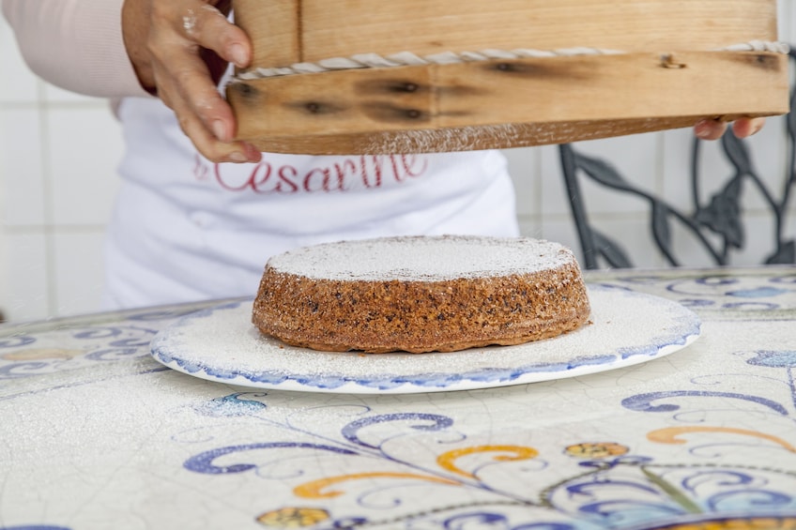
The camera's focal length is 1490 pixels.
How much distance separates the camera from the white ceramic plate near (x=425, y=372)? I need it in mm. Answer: 885 millimeters
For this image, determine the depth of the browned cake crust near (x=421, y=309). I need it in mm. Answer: 956 millimeters
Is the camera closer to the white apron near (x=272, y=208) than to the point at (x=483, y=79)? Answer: no
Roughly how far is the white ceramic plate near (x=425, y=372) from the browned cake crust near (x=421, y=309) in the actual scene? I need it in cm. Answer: 7.9 centimeters
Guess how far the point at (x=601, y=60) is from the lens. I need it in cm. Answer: 77.8 centimeters
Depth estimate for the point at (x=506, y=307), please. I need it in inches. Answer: 37.8 inches
